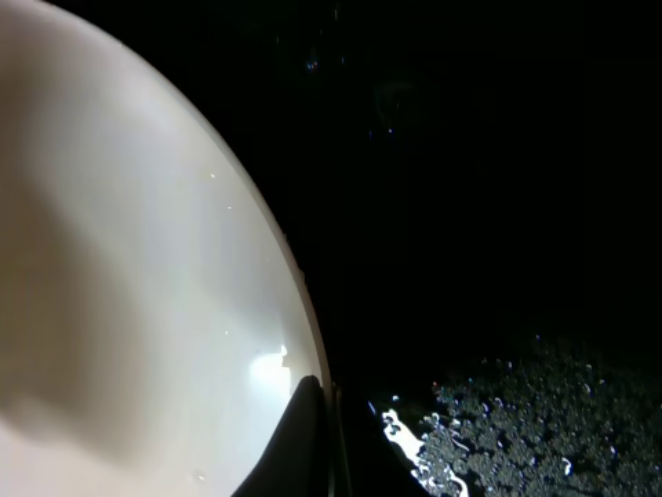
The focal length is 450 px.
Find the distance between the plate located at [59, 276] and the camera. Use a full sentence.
The camera is separated from the plate located at [59, 276] by 4.7 in.
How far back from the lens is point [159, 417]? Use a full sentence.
Along the camera's viewing axis, point [159, 417] is 4.7 in out.
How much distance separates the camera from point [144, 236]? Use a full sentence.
Point [144, 236] sits 4.3 in from the camera.
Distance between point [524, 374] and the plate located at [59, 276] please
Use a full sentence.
Going straight from point [524, 374] to the plate located at [59, 276] covers 4.7 in.
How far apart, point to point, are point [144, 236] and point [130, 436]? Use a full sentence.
Measured in 3D, the distance from point [144, 236] to point [130, 436] is 2.3 in.
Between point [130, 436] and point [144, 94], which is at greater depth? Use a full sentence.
Of the pair point [130, 436] and point [144, 94], the one farther out is point [130, 436].
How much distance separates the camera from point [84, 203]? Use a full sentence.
Looking through the camera, point [84, 203] is about 4.4 in away.
